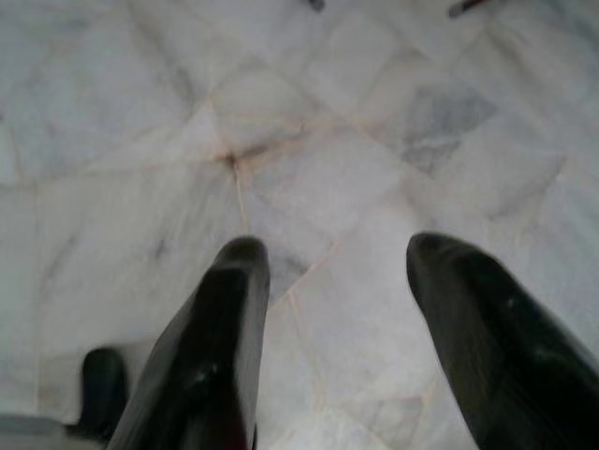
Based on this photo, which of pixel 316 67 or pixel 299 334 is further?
pixel 316 67

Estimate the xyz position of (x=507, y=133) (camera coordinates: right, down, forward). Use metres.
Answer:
(0.466, -0.185, 0.828)

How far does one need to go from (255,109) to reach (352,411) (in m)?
0.60

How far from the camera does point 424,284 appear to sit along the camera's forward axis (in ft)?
0.30

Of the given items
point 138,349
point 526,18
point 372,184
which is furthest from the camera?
point 526,18

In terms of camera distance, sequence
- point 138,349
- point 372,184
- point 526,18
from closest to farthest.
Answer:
point 138,349 → point 372,184 → point 526,18

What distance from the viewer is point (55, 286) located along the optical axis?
0.65m

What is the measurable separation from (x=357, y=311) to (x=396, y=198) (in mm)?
237

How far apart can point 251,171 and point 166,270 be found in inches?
9.60

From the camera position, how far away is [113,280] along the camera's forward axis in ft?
2.17

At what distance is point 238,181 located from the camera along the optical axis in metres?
0.73

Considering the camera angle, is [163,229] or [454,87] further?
[454,87]

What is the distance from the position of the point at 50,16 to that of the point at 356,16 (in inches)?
27.60

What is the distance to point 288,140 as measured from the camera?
0.77m

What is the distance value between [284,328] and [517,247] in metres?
0.50

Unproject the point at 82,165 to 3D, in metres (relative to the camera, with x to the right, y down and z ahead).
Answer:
(-0.415, -0.100, 0.724)

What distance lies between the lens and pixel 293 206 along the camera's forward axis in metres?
0.72

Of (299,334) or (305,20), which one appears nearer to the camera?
(299,334)

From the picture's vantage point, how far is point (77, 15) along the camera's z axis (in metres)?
0.86

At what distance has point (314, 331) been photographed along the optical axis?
2.169 feet

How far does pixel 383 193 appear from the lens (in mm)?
748

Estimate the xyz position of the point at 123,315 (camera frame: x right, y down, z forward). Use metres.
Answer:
(-0.301, 0.169, 0.645)

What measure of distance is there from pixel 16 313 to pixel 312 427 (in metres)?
0.53
